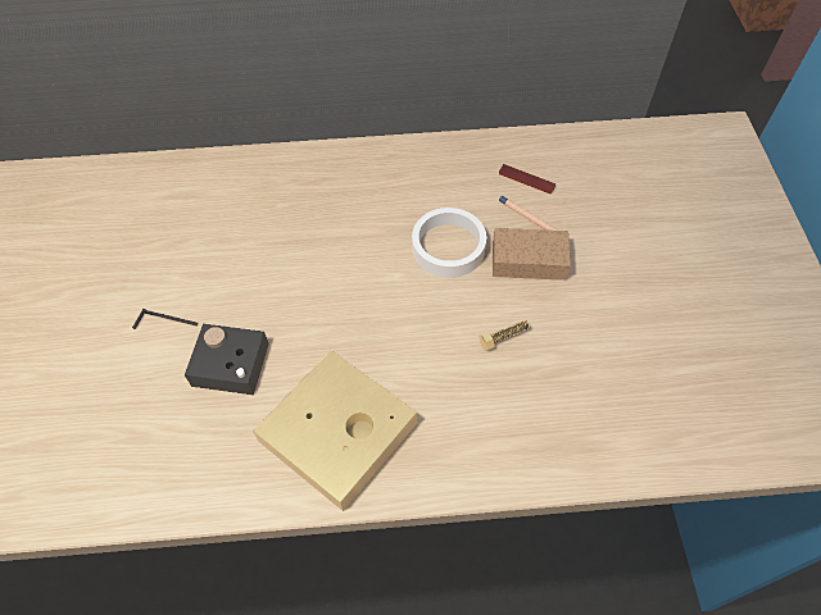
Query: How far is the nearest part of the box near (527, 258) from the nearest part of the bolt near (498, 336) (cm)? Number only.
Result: 7
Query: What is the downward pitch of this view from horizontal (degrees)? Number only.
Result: 58
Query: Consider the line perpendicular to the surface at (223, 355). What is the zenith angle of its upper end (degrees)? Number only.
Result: 1
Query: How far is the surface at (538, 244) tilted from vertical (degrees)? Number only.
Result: 90
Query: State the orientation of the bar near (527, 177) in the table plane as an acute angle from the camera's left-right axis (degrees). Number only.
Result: 29
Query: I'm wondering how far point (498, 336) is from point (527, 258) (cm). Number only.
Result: 11
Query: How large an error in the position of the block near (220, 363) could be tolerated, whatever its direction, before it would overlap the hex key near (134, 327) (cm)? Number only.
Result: 2
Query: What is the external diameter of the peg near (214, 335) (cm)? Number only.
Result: 2
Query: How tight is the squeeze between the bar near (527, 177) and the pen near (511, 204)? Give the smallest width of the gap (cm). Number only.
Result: 4
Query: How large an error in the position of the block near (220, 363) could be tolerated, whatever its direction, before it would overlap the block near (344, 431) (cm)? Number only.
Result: 4
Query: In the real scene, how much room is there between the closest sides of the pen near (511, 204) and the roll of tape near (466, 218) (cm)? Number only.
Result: 6
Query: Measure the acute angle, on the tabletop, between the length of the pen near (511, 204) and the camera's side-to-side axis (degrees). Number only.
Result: 41
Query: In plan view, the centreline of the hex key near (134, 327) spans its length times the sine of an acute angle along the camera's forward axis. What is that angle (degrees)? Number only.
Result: 16
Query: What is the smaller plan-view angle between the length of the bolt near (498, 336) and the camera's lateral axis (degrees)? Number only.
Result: 24
